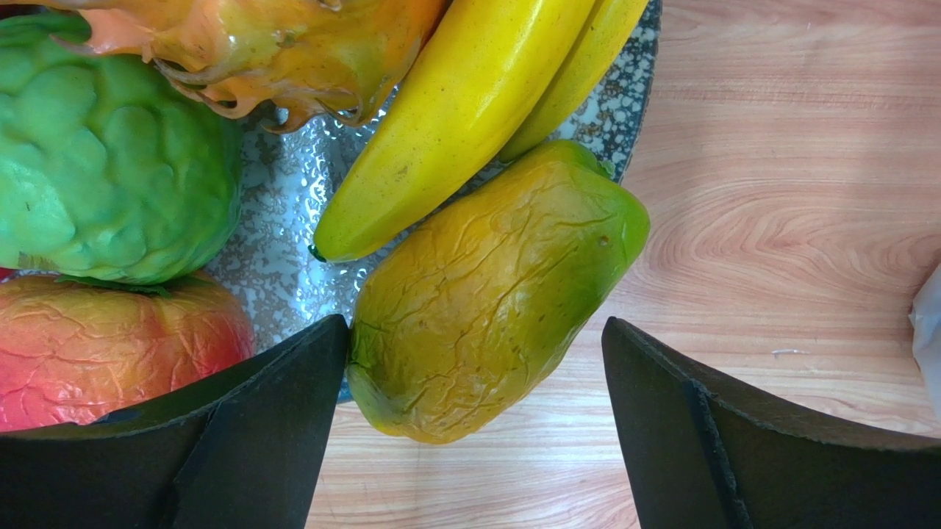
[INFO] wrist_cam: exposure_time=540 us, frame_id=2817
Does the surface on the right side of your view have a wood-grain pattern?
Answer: Yes, the surface shows a light brown wood-grain pattern.
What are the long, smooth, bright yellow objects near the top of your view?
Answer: They look like bananas.
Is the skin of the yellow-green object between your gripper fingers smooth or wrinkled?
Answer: Wrinkled
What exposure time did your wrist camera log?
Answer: 540 us
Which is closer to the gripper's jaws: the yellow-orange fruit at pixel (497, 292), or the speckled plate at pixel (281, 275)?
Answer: the yellow-orange fruit
